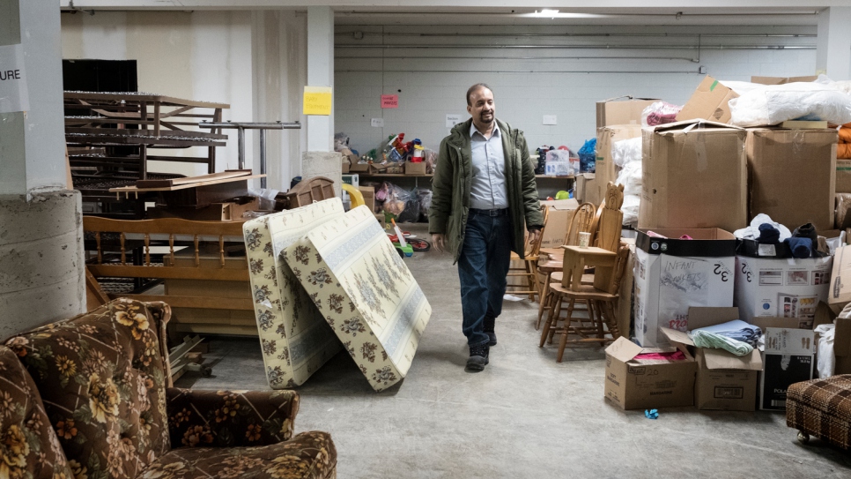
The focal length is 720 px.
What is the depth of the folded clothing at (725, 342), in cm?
343.8
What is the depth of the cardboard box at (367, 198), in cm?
963.3
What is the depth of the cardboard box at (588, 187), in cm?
696.5
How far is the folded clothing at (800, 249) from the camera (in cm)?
373.4
